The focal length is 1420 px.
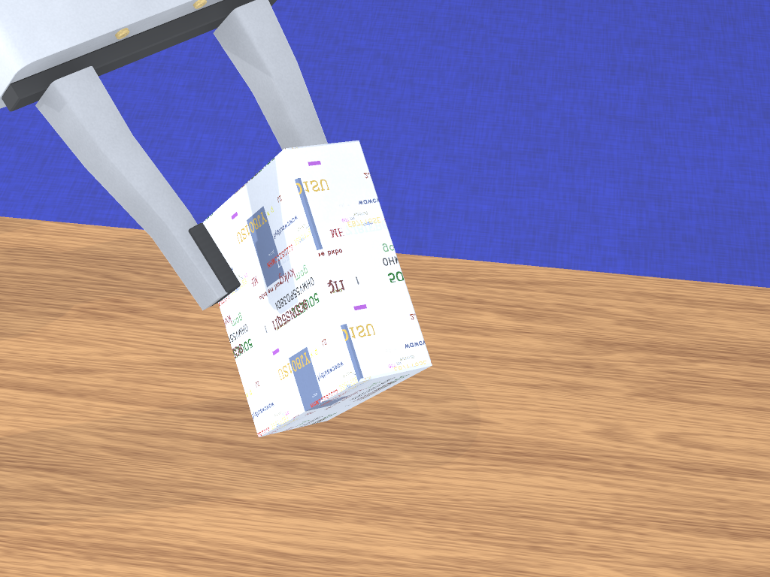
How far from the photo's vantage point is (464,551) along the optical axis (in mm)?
828

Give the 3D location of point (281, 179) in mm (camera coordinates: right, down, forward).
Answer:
(-34, -36, 467)

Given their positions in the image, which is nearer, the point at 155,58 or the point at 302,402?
the point at 302,402

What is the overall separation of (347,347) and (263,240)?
5.7cm

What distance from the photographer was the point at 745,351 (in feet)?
3.114

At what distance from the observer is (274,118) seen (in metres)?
0.512

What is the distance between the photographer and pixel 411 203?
220.7 centimetres

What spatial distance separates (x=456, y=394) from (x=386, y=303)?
463 mm

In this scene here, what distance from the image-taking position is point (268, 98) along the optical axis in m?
0.511

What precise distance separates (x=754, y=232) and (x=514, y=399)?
53.05 inches

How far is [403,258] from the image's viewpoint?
1.014 m

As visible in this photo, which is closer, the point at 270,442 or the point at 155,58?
the point at 270,442

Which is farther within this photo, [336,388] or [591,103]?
[591,103]

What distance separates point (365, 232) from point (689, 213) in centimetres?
179.6

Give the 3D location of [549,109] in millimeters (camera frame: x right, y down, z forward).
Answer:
(278, -303, 2392)

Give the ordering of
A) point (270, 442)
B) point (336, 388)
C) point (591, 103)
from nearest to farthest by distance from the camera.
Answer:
point (336, 388), point (270, 442), point (591, 103)

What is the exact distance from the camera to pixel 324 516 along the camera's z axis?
845mm

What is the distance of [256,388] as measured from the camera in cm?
50.2

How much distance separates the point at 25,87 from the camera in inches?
18.01

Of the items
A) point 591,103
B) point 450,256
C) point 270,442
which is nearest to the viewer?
point 270,442

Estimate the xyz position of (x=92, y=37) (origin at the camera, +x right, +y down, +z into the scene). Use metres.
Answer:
(-0.096, -0.082, 0.462)

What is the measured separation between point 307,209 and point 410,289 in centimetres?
53.4

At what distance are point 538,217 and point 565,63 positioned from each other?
42.7cm
